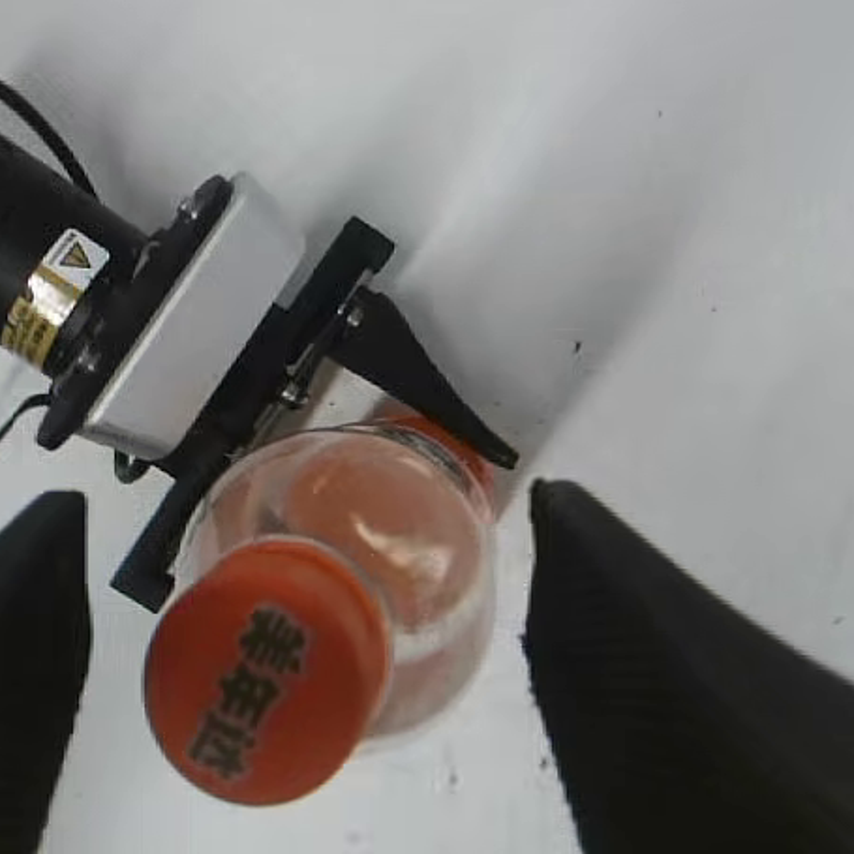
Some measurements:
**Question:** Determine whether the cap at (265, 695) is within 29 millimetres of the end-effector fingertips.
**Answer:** Yes

